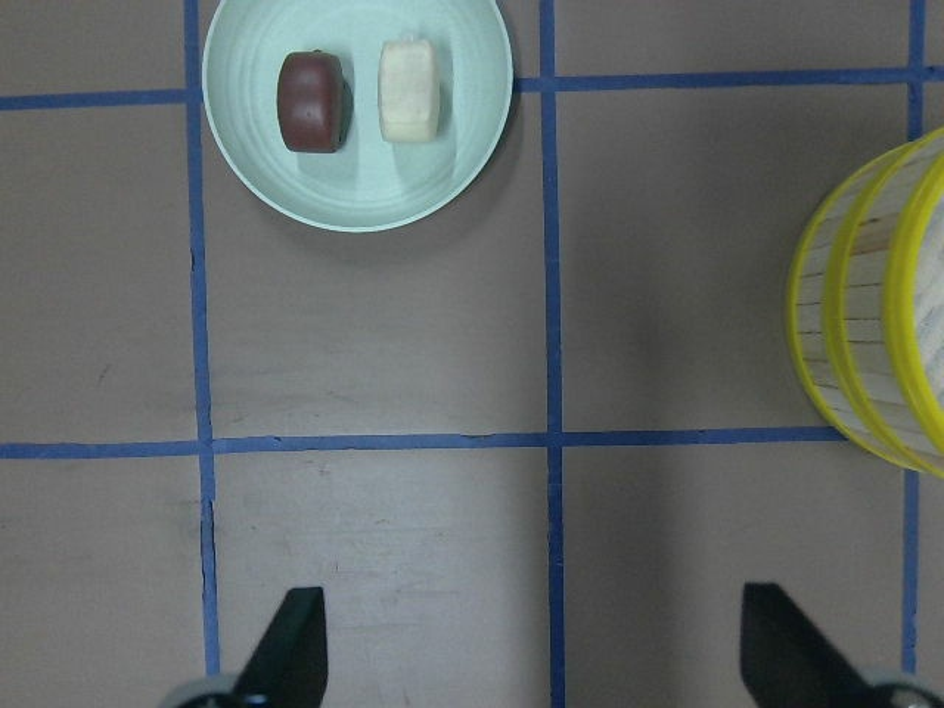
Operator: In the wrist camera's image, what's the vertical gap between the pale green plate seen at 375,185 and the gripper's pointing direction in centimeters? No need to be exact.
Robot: 14 cm up
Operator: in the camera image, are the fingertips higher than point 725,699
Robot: yes
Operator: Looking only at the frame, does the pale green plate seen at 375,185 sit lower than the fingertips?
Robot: no
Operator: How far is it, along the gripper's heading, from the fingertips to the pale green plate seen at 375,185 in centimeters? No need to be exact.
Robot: 32 cm
